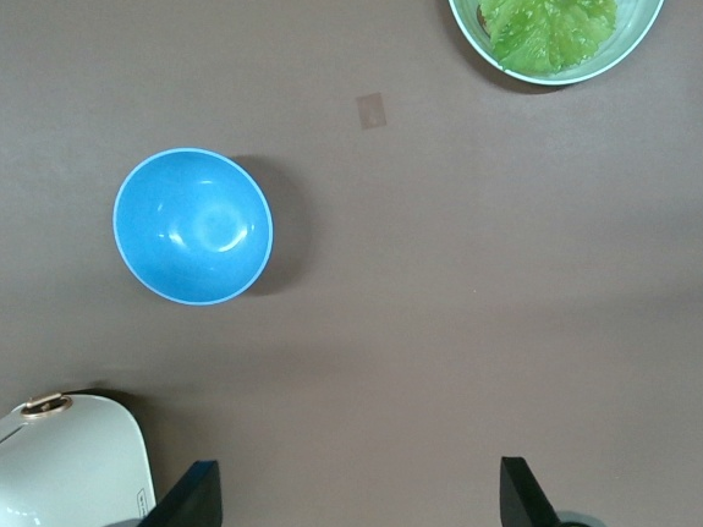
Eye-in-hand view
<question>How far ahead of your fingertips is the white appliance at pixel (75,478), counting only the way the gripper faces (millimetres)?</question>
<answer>Estimated 207 mm.</answer>
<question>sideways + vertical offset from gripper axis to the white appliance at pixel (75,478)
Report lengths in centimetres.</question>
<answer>The in-plane displacement from the gripper axis to the white appliance at pixel (75,478) amounts to 24.8 cm to the left and 11.0 cm down.</answer>
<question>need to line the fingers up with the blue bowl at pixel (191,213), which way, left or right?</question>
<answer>Left for the blue bowl at pixel (191,213).</answer>
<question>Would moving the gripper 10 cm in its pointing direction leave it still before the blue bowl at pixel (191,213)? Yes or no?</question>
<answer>yes</answer>
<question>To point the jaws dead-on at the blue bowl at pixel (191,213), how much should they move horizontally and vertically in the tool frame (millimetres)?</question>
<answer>The alignment correction needed for the blue bowl at pixel (191,213) in gripper coordinates is 181 mm to the left and 109 mm up.</answer>
